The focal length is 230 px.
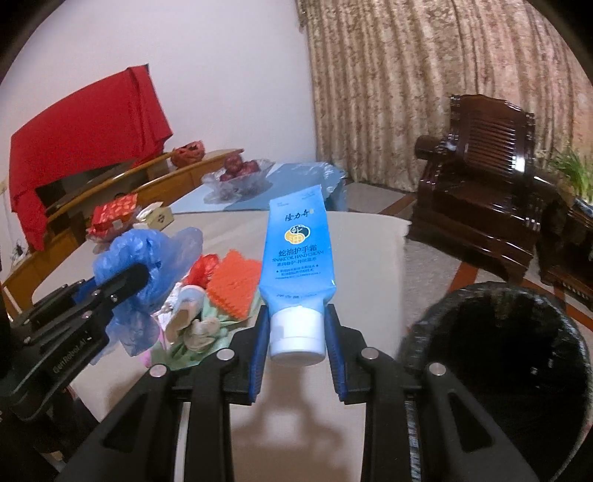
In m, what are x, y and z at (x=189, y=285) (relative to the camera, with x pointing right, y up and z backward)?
(-0.159, -0.048, -0.308)

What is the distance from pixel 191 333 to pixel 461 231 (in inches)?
49.65

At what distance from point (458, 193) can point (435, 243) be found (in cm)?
36.1

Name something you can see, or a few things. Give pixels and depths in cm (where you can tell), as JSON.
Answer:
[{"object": "blue hand cream tube", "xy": [298, 256], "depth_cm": 14.3}, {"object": "red wrapper", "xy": [202, 269], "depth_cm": 30.8}, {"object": "bin", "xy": [500, 356]}]

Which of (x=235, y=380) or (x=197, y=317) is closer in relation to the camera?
(x=235, y=380)

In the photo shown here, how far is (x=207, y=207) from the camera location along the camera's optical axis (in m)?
0.714

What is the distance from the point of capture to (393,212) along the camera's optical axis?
1.607 metres

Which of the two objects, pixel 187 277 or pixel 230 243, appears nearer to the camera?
pixel 187 277

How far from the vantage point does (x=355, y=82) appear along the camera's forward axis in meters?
1.721

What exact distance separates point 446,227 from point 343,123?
1.630 metres

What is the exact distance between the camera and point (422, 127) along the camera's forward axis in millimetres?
1547

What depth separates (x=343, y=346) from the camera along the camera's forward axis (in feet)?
0.280

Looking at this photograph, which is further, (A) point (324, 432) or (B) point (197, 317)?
(B) point (197, 317)

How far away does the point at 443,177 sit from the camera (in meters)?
1.089

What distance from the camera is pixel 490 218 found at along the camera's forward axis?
32.30 inches

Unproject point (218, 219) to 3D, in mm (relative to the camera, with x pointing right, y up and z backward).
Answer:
(-221, 93, -617)

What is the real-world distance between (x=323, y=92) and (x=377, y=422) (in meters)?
2.719

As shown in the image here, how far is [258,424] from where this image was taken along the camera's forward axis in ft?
0.597
